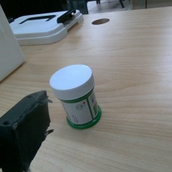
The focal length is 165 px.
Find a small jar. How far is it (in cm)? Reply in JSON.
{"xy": [77, 95], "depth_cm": 14.1}
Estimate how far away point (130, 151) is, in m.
0.139
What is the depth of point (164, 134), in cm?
14.5
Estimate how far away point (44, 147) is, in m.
0.158
